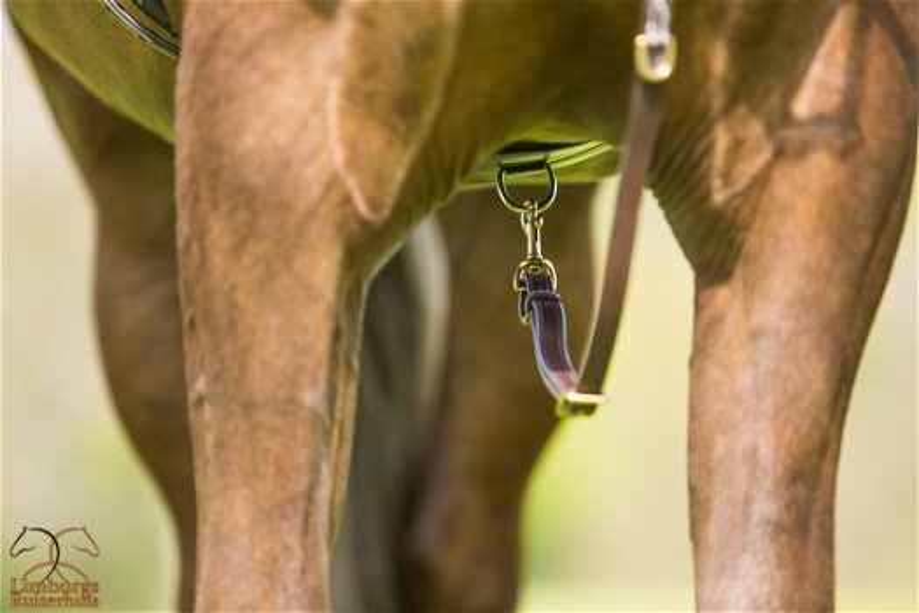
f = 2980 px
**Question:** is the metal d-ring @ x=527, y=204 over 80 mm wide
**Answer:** No

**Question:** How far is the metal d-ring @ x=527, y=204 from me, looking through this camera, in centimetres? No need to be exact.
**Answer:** 253

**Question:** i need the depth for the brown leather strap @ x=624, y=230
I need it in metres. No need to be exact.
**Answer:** 2.17

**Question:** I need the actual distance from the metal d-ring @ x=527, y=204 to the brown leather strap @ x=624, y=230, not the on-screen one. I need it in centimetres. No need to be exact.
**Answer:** 37

